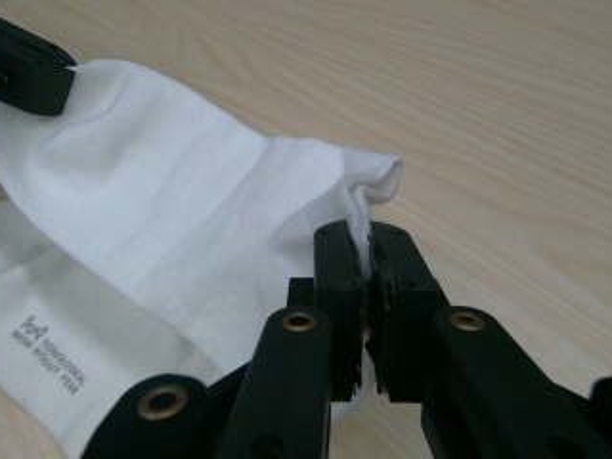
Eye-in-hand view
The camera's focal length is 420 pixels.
**camera-to-point (335, 131) minus camera-to-point (463, 343)?**
17.2 cm.

**Please estimate how far point (335, 131) lies from the sock at (174, 180).**
10.5 cm.

**What's the distance from my viewpoint to the sock at (174, 180)?**
16.6 cm.

**I'd like the distance from the camera to point (368, 425).**
14.9 cm.

